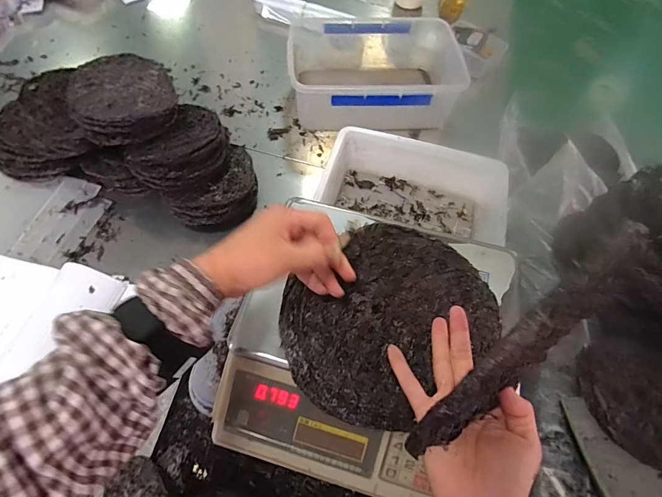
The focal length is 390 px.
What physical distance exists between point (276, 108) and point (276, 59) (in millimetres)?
209

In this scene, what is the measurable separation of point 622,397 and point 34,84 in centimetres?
114.9

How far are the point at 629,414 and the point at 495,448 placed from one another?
320 mm

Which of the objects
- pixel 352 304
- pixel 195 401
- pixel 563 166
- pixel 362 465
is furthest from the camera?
pixel 563 166

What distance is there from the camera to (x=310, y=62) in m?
1.096

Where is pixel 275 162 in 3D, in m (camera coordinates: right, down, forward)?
(-0.136, -0.210, 0.941)

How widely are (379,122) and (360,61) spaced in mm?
274

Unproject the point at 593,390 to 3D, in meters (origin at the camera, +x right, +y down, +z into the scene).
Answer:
(0.340, 0.184, 0.521)

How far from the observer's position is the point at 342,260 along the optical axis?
36.7 cm

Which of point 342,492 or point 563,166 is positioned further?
point 563,166

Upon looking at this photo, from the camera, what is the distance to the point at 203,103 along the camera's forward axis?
101.8cm

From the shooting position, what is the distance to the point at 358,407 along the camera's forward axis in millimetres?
366

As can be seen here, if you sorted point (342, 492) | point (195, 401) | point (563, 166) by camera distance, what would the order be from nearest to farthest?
point (195, 401)
point (342, 492)
point (563, 166)

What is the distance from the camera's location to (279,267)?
0.329 meters

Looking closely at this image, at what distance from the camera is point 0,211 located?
79.6 cm

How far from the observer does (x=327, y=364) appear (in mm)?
371

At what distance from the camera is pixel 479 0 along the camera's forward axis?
1370mm

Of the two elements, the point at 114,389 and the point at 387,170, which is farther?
the point at 387,170

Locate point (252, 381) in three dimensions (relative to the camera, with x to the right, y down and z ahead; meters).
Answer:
(-0.093, 0.158, 0.460)

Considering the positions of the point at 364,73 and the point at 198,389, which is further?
the point at 364,73

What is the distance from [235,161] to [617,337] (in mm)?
738

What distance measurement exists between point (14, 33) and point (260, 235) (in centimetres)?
141.0

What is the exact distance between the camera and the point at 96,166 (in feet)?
2.690
